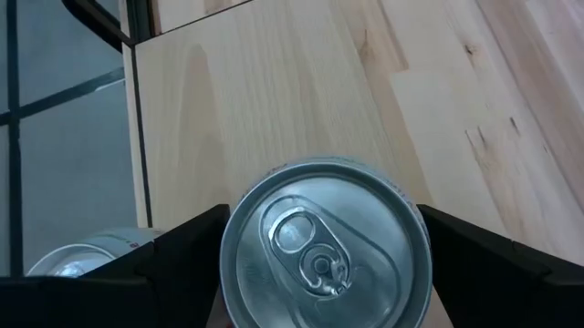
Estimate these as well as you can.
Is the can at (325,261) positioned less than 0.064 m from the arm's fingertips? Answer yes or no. Yes.
